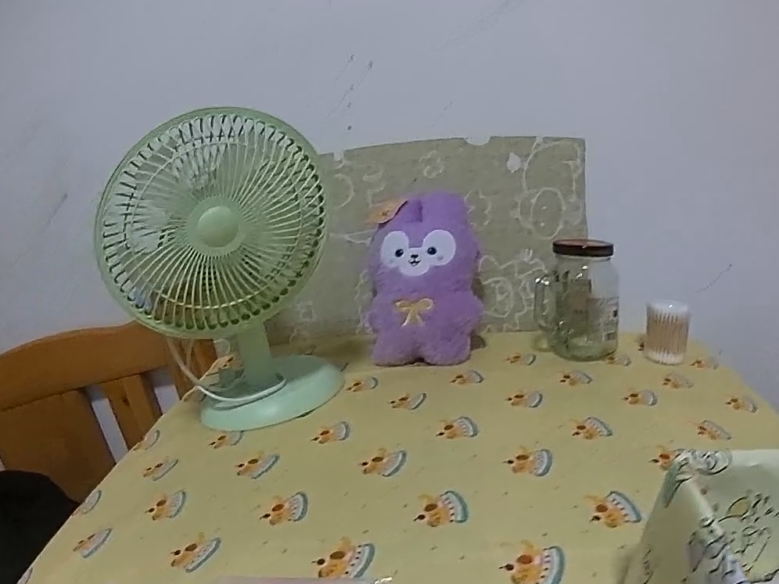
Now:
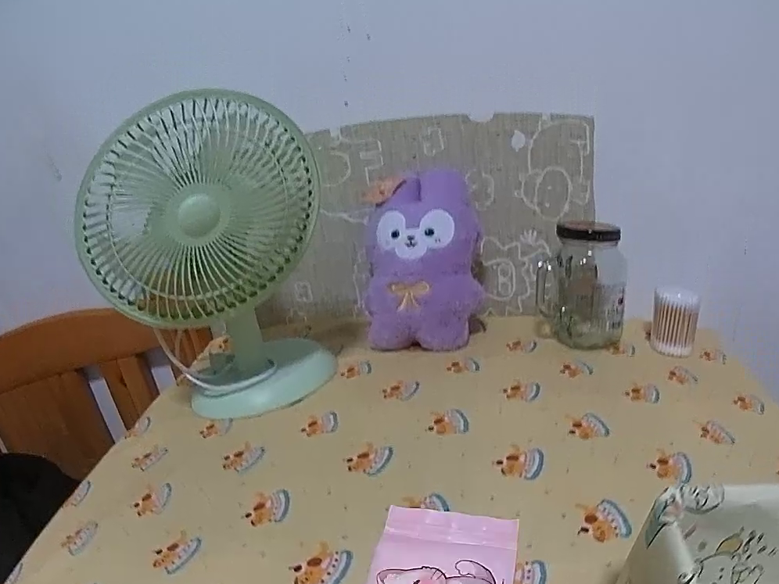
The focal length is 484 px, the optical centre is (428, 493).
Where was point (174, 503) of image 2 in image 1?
[189, 507]
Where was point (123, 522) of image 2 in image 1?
[137, 527]
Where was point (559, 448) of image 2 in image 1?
[566, 448]
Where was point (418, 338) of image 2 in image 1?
[421, 353]
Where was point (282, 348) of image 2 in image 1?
[290, 363]
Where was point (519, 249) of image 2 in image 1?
[516, 267]
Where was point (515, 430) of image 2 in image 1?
[522, 433]
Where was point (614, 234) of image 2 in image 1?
[606, 250]
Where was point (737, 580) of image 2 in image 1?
[748, 543]
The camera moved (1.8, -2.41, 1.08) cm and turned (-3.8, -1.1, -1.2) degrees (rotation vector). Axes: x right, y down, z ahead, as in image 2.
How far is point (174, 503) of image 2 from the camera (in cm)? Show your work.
In image 1: (189, 507)
Lens distortion: too large to triangulate
Estimated depth ≈ 35.4 cm
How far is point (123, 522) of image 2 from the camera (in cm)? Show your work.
In image 1: (137, 527)
Lens distortion: too large to triangulate
Estimated depth ≈ 34.1 cm
